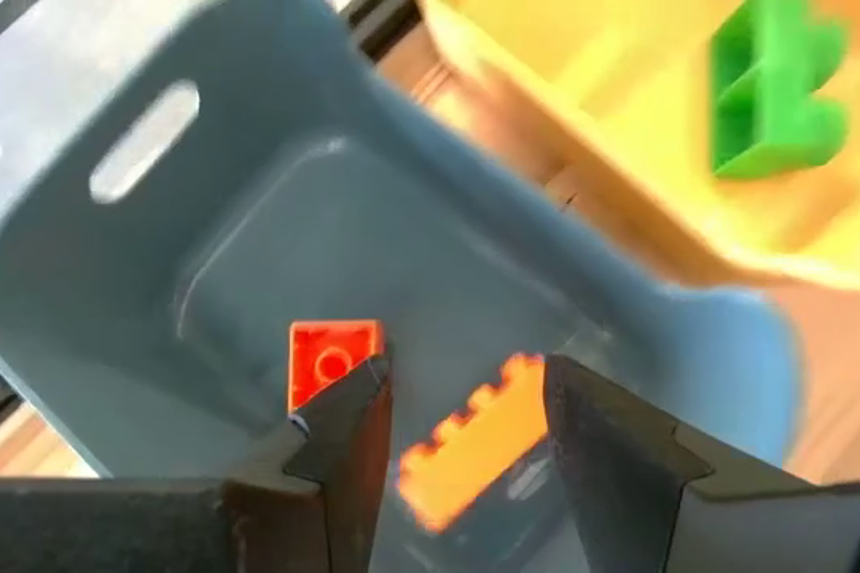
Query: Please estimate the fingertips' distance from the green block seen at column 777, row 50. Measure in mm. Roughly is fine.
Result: 175 mm.
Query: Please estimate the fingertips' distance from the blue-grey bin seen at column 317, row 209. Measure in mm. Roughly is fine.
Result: 136 mm.
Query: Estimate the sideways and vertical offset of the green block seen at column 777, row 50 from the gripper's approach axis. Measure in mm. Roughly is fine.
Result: Right 116 mm / up 74 mm.
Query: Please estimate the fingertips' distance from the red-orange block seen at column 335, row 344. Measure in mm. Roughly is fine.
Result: 94 mm.
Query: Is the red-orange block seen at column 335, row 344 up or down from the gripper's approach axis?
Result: Down.
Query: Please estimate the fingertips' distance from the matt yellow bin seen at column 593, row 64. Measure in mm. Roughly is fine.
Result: 175 mm.
